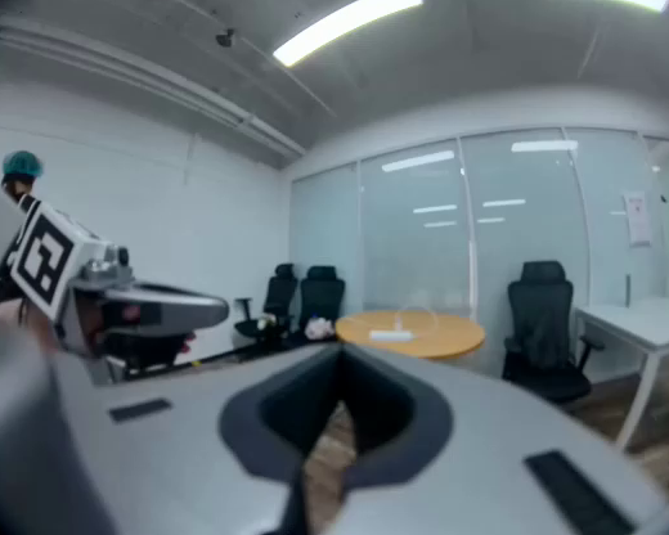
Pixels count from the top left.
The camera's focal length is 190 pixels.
The spot at pixel (245, 98) sits 6 ft from the camera.
From where the picture was taken, the spot at pixel (371, 86) is about 6 ft away.
The actual distance between the spot at pixel (282, 310) and the spot at pixel (245, 98) is close to 9 ft.
The distance from the spot at pixel (293, 107) to the spot at pixel (345, 127) is 3 ft.
